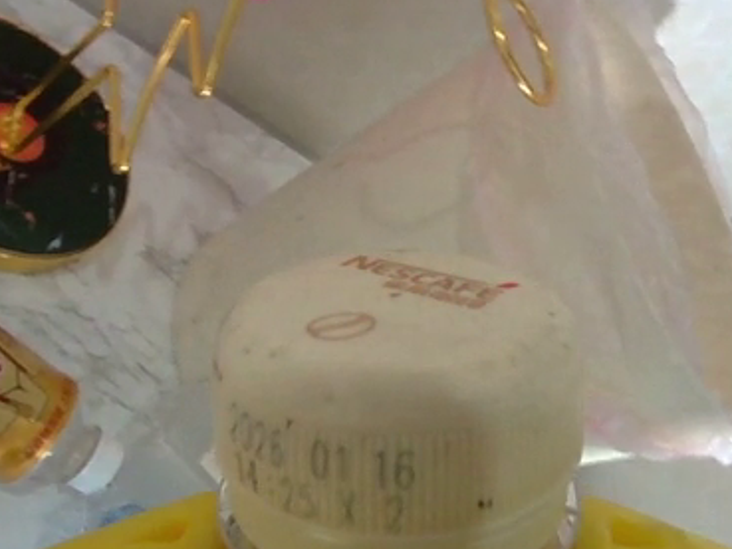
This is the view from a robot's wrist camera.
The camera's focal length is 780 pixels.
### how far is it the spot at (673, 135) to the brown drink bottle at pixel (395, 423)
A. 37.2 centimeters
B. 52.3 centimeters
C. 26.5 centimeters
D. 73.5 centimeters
B. 52.3 centimeters

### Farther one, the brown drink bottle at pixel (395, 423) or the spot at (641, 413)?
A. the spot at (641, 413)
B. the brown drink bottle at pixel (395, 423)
A. the spot at (641, 413)

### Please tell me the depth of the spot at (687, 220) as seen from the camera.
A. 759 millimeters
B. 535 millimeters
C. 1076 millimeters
B. 535 millimeters

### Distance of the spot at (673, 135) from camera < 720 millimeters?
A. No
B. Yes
B. Yes

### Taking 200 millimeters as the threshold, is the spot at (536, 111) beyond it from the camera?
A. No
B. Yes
B. Yes

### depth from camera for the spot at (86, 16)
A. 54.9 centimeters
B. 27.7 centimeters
A. 54.9 centimeters

